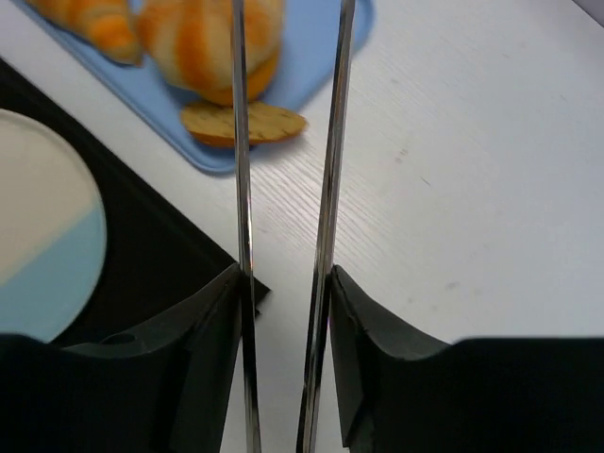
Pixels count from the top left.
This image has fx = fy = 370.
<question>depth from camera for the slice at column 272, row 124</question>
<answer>About 295 millimetres.</answer>
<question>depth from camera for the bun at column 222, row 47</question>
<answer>About 243 millimetres.</answer>
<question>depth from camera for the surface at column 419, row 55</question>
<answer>About 342 millimetres.</answer>
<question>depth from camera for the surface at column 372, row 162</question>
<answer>About 335 millimetres.</answer>
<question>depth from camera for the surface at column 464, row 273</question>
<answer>About 335 millimetres.</answer>
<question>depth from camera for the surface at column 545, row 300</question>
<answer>About 339 millimetres.</answer>
